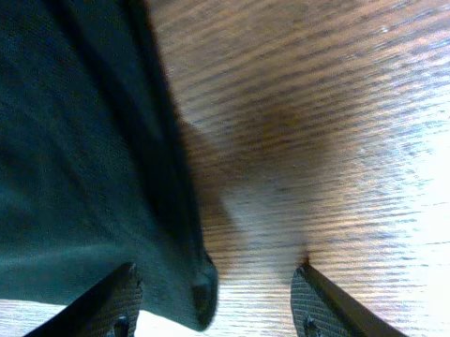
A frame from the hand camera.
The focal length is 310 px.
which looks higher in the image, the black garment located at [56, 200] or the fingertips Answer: In the image, the black garment located at [56, 200] appears higher than the fingertips.
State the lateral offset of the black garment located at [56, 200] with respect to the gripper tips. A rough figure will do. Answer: For the black garment located at [56, 200]: 2 in left.
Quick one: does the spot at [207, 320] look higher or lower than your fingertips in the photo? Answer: In the photo, the spot at [207, 320] appears lower than the fingertips.
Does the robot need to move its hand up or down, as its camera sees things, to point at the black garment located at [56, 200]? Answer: Head up to aim at the black garment located at [56, 200].
